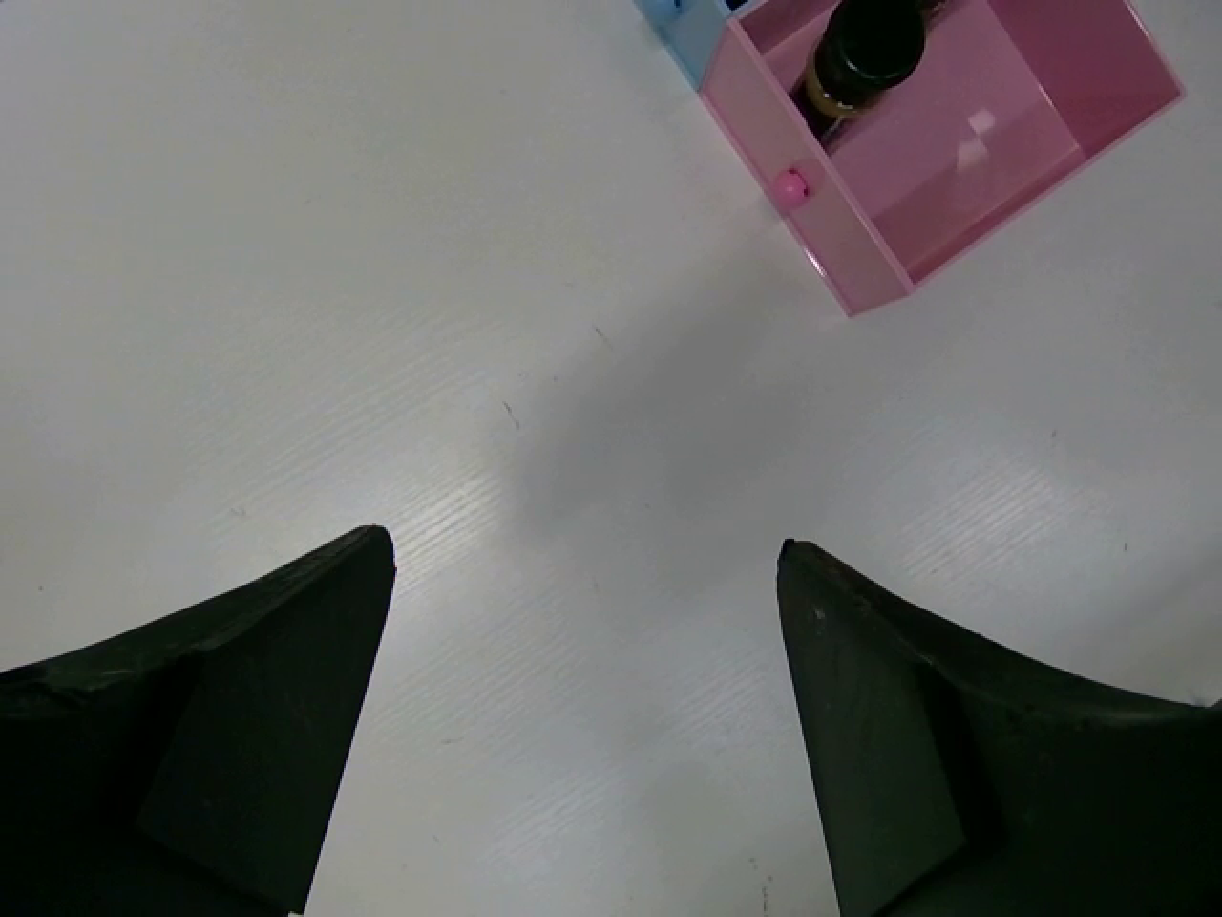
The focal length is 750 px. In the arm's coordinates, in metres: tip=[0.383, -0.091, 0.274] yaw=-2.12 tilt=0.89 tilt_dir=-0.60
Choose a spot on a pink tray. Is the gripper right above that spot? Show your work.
Pink tray: at (1024, 86)
Going straight down, the gripper lands at: (572, 500)
Offset right in the image ≈ 0.250 m
Offset up in the image ≈ 0.233 m
Image right, in the arm's axes = (cos(yaw), sin(yaw)) = (cos(-2.12), sin(-2.12)) = (-0.522, -0.853)
Image up, in the arm's axes = (-sin(yaw), cos(yaw)) = (0.853, -0.522)
Move = offset right · image right + offset up · image up = 0.250 · (-0.522, -0.853) + 0.233 · (0.853, -0.522) = (0.068, -0.335) m
Target = tip + move = (0.383, -0.091) + (0.068, -0.335) = (0.451, -0.426) m
Length of the move = √(0.068² + (-0.335)²) = 0.342 m
Lined up (within 0.02 m)? 0.342 ≥ 0.02, so no
